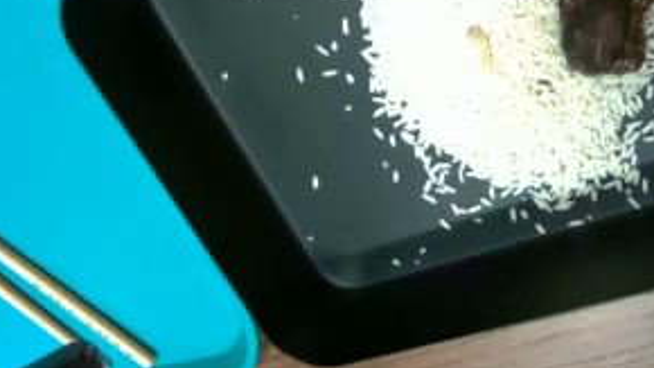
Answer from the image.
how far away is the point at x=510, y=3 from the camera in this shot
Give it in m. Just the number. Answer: 0.251
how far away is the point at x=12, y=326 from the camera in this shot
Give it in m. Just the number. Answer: 0.452
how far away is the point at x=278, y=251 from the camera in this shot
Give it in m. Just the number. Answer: 0.343
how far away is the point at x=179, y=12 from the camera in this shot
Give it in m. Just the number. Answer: 0.307
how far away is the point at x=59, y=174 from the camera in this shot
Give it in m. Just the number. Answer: 0.379
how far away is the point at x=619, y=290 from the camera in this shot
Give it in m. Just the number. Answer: 0.266
